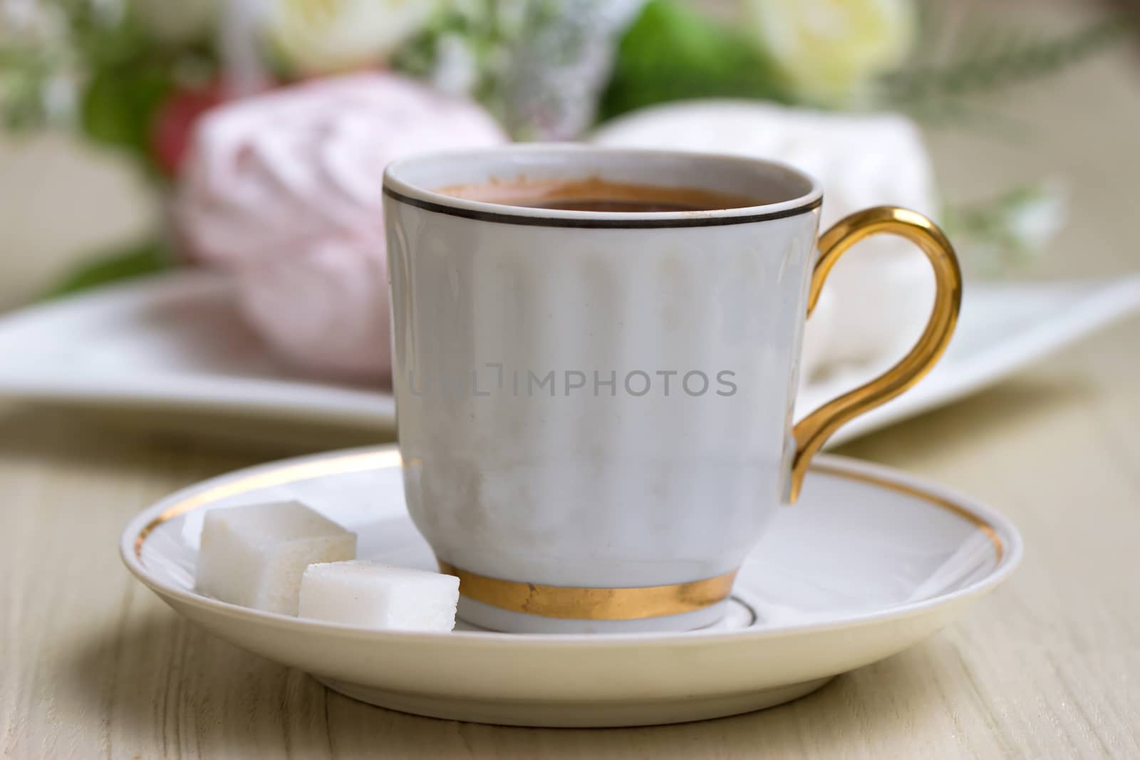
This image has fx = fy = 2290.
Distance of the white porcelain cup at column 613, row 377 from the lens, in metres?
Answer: approx. 0.305 metres
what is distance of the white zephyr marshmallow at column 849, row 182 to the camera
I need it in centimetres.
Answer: approx. 43.7 centimetres
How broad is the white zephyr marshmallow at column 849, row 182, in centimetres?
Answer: approx. 5.9 centimetres
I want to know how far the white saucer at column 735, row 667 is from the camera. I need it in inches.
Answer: approx. 11.4 inches
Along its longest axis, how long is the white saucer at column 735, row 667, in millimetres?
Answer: approx. 117 millimetres
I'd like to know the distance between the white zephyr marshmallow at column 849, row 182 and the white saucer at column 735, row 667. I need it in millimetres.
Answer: approx. 168 millimetres
